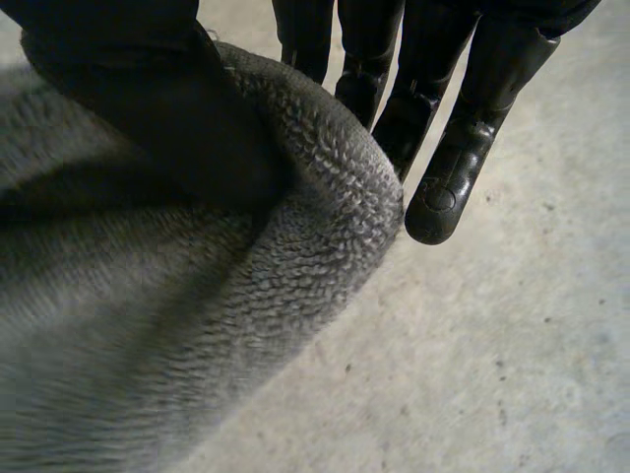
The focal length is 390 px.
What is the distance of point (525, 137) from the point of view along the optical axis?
0.746 m

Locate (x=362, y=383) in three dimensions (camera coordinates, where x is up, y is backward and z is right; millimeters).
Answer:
(-219, -564, 75)

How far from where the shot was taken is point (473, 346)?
618mm

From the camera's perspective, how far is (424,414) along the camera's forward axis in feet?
1.879

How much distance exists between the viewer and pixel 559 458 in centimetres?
59.5

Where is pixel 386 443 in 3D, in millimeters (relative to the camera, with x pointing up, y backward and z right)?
(-301, -550, 107)

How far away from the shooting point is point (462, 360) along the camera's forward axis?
1.991 feet

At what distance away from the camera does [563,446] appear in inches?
23.72

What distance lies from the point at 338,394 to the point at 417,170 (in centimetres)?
38.7

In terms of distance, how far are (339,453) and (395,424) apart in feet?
0.301

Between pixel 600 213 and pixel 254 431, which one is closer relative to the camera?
pixel 254 431

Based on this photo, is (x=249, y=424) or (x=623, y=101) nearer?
(x=249, y=424)

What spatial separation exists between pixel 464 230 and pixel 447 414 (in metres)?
0.296

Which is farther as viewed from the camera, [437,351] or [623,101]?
[623,101]

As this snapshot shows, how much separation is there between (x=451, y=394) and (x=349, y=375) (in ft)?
0.540

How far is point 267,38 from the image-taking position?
0.648 m

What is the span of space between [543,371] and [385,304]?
0.964 ft

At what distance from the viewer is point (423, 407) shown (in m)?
0.575

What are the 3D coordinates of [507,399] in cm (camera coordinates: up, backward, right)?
(-26.2, -60.6, 30.8)

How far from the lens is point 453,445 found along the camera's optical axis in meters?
0.568

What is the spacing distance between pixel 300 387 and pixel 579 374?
47.4cm
